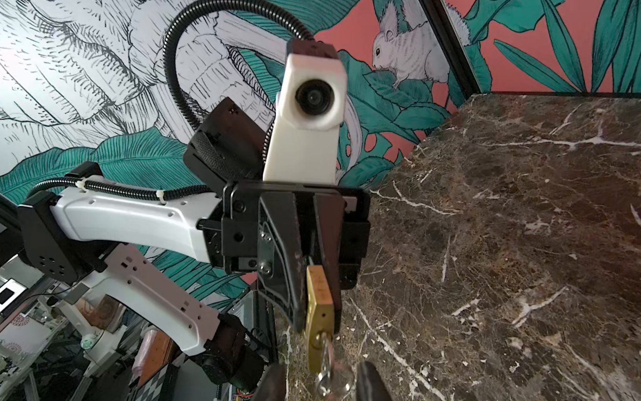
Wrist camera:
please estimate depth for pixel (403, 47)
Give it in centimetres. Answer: 73.7
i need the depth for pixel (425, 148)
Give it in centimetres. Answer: 73.0
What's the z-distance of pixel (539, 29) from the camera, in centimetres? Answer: 54.1
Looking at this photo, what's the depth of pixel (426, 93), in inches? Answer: 31.0
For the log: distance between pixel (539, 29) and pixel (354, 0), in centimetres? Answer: 37.5
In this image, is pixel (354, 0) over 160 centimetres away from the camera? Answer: nope
